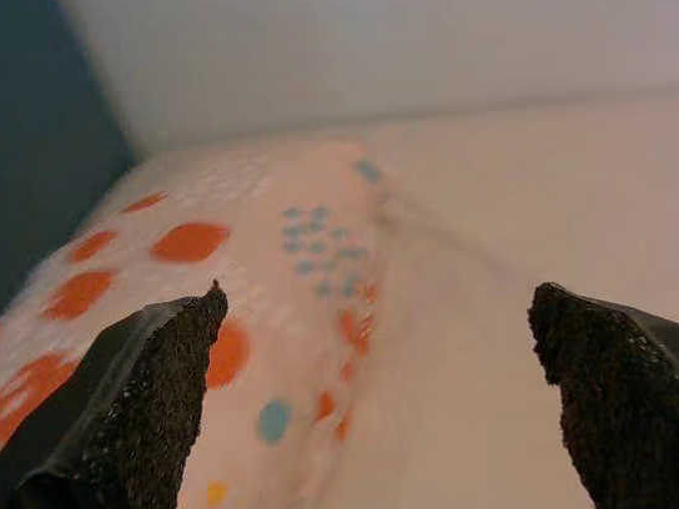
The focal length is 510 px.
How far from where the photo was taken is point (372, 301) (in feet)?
1.66

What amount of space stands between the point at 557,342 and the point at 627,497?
31 mm

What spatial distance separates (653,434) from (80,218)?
2.999 feet

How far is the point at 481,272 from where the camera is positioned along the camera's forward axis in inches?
22.96

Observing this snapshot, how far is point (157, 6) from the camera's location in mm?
843

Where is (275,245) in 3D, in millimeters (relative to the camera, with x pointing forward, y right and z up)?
(426, -54, 8)

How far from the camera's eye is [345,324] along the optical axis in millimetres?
435

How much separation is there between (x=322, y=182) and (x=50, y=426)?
1.553 feet

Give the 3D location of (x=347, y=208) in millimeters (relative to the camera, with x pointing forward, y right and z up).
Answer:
(518, 8, 46)

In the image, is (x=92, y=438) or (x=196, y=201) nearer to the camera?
(x=92, y=438)

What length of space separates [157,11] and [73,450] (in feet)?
3.09

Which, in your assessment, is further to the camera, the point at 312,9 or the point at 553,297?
the point at 312,9

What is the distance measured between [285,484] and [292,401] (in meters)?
0.06

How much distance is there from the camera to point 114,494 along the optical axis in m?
0.06

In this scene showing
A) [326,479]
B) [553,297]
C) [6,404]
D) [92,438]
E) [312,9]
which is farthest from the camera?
[312,9]

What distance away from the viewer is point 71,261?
0.43 meters

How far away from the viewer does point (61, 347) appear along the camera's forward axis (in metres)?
0.34

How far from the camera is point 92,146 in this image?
2.906 feet

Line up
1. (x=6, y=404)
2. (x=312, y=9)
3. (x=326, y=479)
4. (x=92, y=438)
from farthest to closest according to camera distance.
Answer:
1. (x=312, y=9)
2. (x=326, y=479)
3. (x=6, y=404)
4. (x=92, y=438)

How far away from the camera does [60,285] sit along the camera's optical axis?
1.334ft

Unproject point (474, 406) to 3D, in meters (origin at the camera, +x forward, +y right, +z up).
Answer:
(0.449, 0.120, -0.135)

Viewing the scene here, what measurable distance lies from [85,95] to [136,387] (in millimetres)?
955

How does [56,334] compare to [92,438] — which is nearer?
[92,438]
